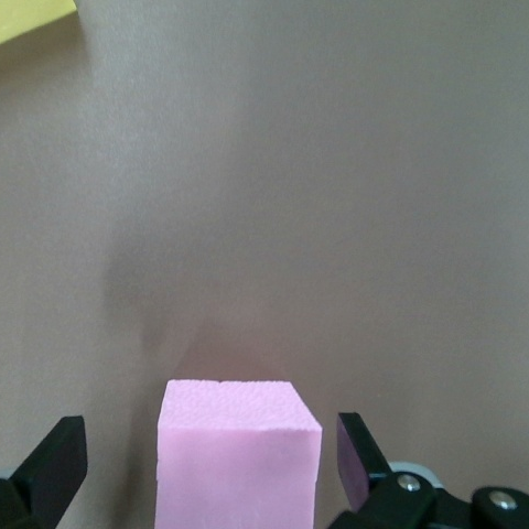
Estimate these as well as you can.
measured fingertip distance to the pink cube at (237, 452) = 2 cm
